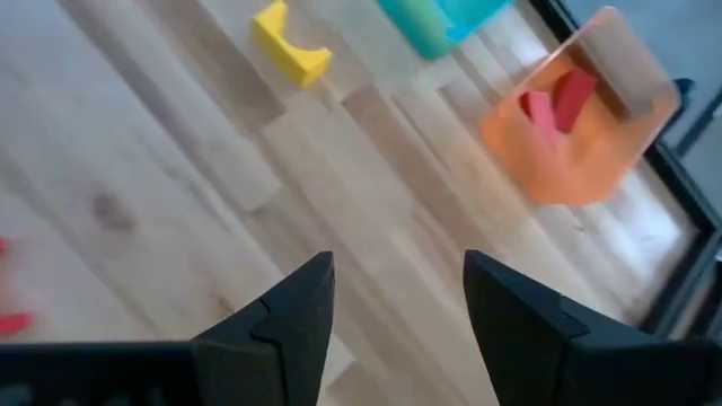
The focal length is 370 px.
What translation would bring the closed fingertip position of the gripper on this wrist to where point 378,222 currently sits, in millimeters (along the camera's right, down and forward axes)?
(-2, -3, 214)

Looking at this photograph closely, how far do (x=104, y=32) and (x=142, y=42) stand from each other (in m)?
0.027

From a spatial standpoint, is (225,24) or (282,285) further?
(225,24)

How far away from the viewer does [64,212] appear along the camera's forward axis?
0.823ft

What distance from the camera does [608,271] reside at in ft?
1.295

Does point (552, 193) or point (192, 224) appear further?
point (552, 193)

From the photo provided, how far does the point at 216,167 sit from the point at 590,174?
1.273ft

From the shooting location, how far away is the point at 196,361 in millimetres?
36

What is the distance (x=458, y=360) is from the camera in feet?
1.060

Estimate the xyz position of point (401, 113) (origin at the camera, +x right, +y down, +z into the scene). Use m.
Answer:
(0.031, -0.087, 0.349)

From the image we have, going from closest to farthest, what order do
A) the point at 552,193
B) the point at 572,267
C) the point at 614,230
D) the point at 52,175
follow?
the point at 52,175, the point at 552,193, the point at 572,267, the point at 614,230

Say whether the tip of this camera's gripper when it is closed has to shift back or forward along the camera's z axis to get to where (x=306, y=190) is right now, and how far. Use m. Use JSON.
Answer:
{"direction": "forward", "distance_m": 0.198}

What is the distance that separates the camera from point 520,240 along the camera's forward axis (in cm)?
36.7

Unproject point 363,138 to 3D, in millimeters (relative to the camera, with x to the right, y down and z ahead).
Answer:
(-5, -60, 333)

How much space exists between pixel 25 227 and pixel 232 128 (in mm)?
152

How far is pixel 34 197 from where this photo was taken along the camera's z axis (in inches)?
9.71

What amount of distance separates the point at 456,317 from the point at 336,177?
16.5cm

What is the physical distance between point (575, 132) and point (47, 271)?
0.496 m

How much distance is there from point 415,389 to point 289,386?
277 millimetres

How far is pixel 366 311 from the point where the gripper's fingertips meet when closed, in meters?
0.209

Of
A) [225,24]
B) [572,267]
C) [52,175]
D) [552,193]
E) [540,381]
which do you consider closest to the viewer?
[540,381]

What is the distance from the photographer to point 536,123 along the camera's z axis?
375 millimetres

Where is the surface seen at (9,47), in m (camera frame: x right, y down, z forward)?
(-0.254, -0.111, 0.258)

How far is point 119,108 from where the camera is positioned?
0.273 metres

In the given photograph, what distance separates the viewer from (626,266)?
0.404 meters

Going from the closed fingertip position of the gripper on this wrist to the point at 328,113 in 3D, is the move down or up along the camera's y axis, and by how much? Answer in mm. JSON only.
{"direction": "up", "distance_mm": 100}

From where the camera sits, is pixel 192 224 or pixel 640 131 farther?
pixel 640 131
